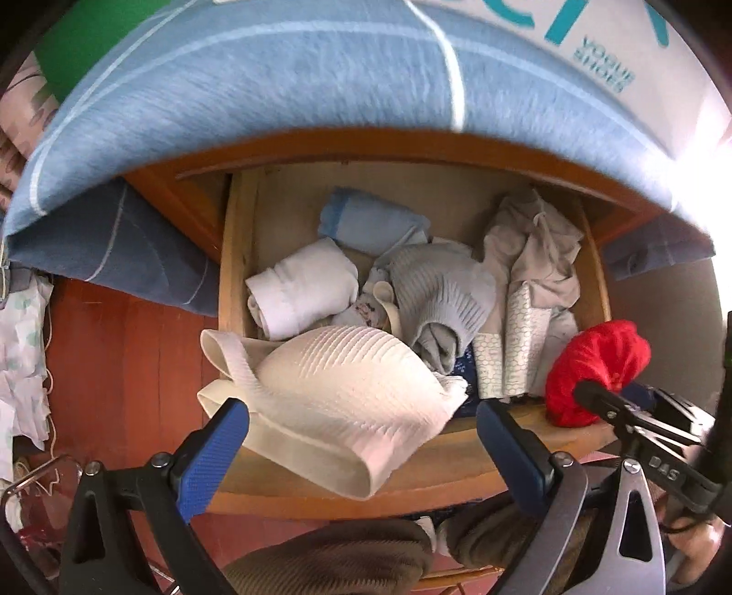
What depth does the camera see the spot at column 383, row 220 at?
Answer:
approximately 25.0 cm
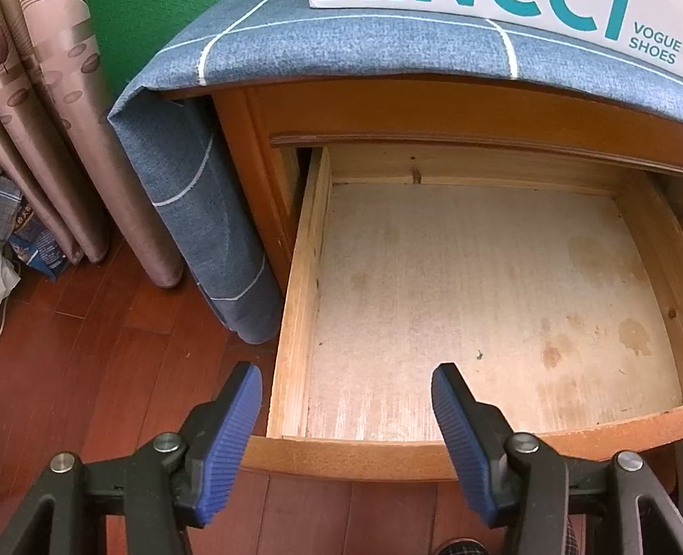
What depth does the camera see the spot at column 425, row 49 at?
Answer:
approximately 13.1 cm
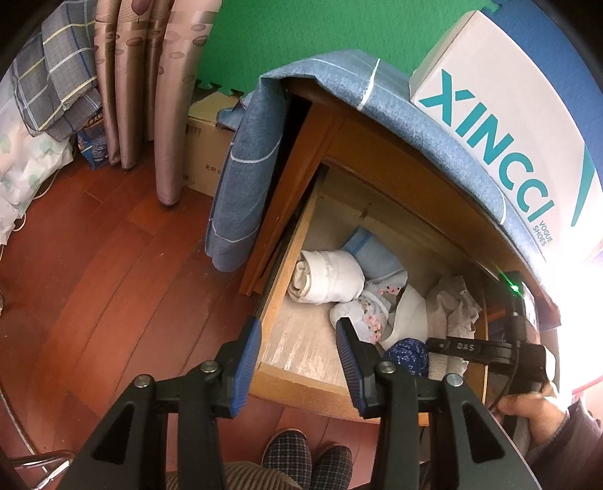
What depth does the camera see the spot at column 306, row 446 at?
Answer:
approximately 37.8 cm
